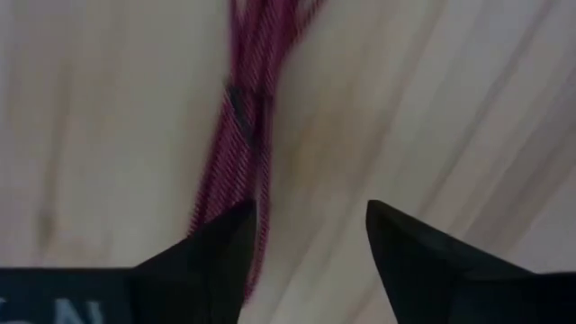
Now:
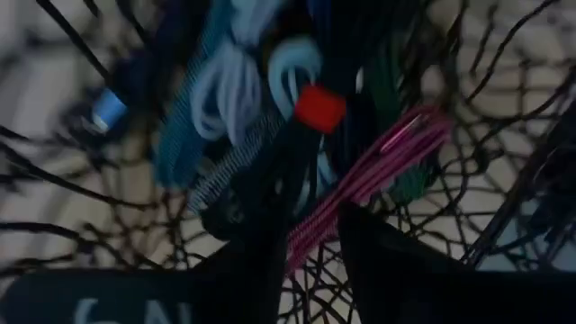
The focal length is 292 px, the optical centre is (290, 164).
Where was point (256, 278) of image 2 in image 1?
on the gripper
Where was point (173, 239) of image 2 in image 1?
out of view
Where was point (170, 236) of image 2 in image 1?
out of view
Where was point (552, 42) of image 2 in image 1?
out of view
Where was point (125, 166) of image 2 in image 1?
out of view
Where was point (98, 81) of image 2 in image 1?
out of view
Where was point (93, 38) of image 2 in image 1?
out of view
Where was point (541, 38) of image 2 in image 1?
out of view
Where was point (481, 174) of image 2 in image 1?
out of view
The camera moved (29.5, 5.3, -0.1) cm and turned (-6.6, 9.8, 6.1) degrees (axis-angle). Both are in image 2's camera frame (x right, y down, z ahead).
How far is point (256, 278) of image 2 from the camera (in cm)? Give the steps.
In image 1: it moves with the camera, so can't triangulate
Estimated depth ≈ 5.6 cm
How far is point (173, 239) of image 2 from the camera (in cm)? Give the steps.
In image 1: out of view, so can't triangulate
Estimated depth ≈ 22.6 cm
